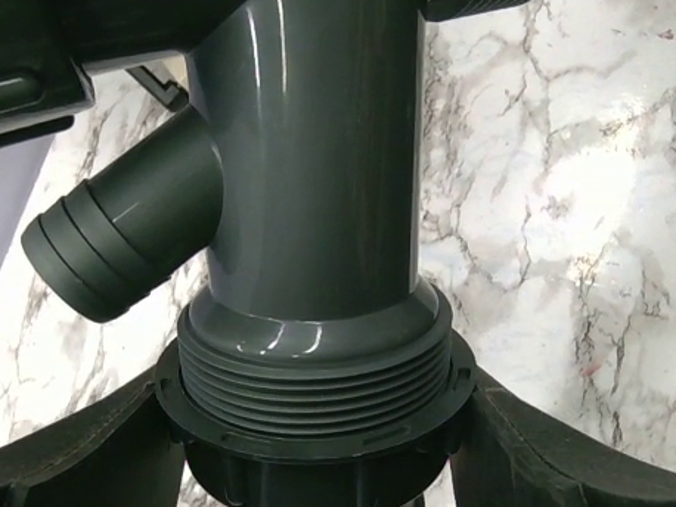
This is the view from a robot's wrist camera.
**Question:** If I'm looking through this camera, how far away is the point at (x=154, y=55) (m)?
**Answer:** 0.099 metres

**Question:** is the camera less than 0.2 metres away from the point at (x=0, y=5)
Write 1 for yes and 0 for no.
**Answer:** 1

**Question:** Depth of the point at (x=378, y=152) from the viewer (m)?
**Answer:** 0.101 metres

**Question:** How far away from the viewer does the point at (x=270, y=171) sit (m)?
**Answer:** 0.100 metres

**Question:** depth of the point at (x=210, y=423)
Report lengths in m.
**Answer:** 0.110 metres

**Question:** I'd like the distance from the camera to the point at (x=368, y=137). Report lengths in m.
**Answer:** 0.099 metres

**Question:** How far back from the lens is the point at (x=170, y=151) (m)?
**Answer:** 0.106 metres

